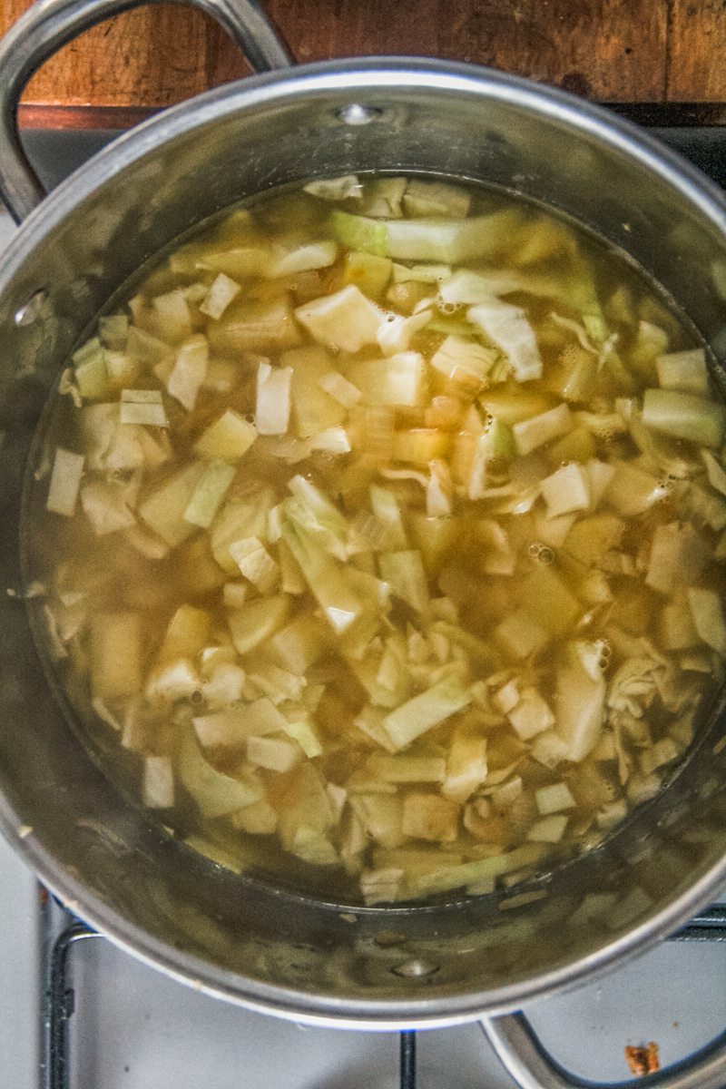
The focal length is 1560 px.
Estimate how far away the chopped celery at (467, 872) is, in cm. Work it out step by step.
Edge pixels: (404, 897), (547, 855)
Physical size ≈ 4.6 cm
Size in pixels = sqrt((547 - 404)^2 + (897 - 855)^2) = 149 px
Distance from the camera = focal length * physical size / size in pixels = 1560 * 4.6 / 149 = 48.2 cm
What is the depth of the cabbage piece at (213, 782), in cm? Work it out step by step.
Edge pixels: (182, 726), (257, 801)
Physical size ≈ 3.3 cm
Size in pixels = sqrt((257 - 182)^2 + (801 - 726)^2) = 106 px
Distance from the camera = focal length * physical size / size in pixels = 1560 * 3.3 / 106 = 48.6 cm
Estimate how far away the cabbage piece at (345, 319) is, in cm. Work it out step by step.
Edge pixels: (311, 337), (378, 308)
Physical size ≈ 2.2 cm
Size in pixels = sqrt((378 - 311)^2 + (337 - 308)^2) = 73 px
Distance from the camera = focal length * physical size / size in pixels = 1560 * 2.2 / 73 = 47.0 cm
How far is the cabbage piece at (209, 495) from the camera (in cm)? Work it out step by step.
Edge pixels: (223, 463), (195, 526)
Physical size ≈ 2.1 cm
Size in pixels = sqrt((223 - 195)^2 + (526 - 463)^2) = 69 px
Distance from the camera = focal length * physical size / size in pixels = 1560 * 2.1 / 69 = 47.5 cm
